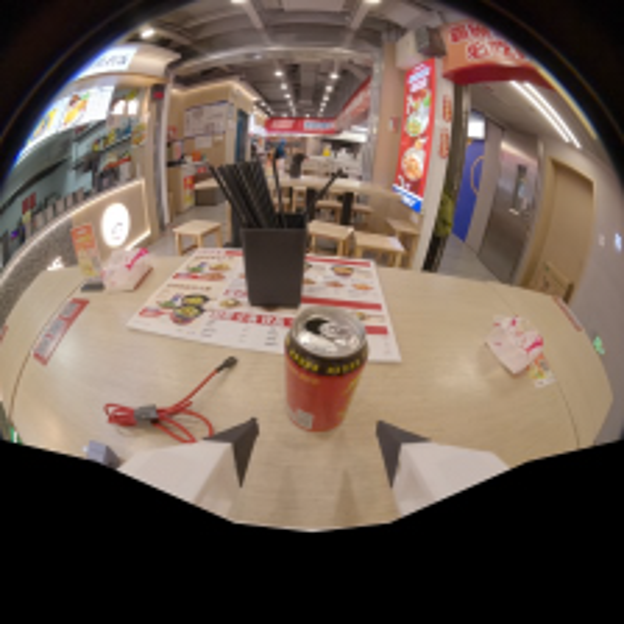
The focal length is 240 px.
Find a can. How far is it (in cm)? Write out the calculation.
Pixel: (324, 369)
Edge pixels: (285, 369), (363, 369)
Size in the image = 363 - 285 = 78 px
Real size ≈ 5.6 cm
Depth = focal length · real size / size in the image = 240 · 5.6 / 78 = 17.2 cm
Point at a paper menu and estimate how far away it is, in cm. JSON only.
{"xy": [210, 310], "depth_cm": 35.6}
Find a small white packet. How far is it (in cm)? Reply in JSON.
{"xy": [513, 344], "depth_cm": 28.9}
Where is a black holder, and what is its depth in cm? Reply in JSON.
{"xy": [274, 266], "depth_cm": 32.7}
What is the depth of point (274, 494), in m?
0.167
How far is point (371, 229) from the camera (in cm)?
258.3
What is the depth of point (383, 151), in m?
2.099
